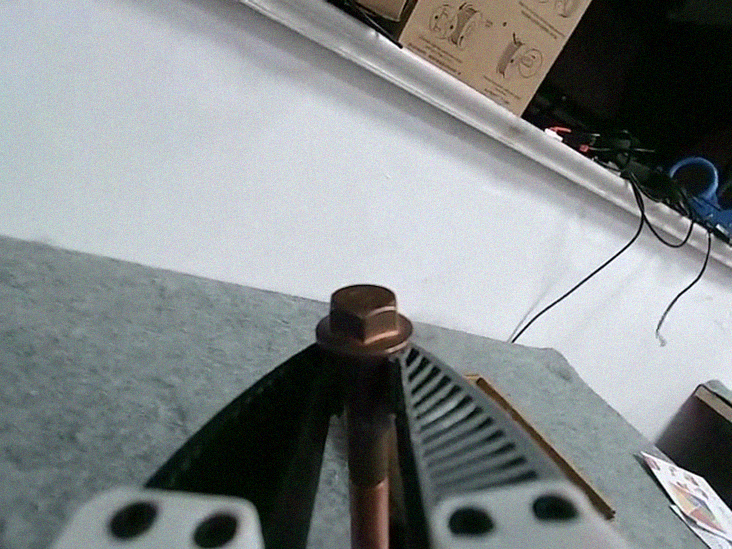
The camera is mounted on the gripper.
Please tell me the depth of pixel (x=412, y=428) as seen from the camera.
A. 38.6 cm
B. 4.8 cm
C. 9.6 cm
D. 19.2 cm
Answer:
C.
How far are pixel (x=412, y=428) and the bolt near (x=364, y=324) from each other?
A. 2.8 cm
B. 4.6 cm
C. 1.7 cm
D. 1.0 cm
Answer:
A.
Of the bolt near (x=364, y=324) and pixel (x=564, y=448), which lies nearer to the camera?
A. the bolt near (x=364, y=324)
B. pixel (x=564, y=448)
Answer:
A.
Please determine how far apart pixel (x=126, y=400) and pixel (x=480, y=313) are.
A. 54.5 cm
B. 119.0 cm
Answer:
A.
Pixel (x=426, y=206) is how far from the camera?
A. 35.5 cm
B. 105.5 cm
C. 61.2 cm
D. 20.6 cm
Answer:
C.
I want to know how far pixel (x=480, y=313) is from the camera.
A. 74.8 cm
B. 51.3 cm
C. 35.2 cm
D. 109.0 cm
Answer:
A.
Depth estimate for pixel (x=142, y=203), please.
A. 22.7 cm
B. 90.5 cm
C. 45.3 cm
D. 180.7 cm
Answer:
C.
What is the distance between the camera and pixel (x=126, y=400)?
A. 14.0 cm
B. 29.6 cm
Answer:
B.
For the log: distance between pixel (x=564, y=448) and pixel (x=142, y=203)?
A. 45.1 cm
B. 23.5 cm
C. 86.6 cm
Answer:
A.
